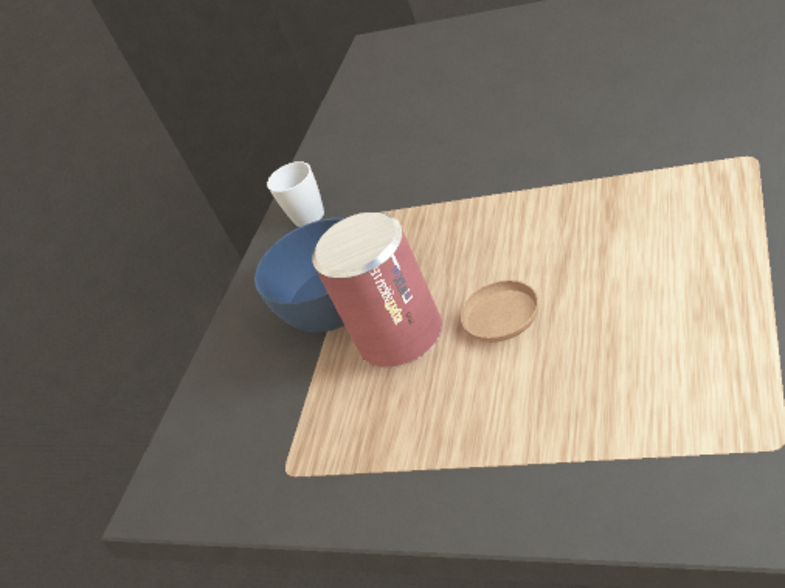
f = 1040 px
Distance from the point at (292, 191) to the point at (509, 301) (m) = 0.26
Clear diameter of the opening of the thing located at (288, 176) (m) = 0.04
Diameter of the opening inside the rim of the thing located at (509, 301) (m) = 0.06
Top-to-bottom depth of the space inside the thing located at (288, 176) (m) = 0.05
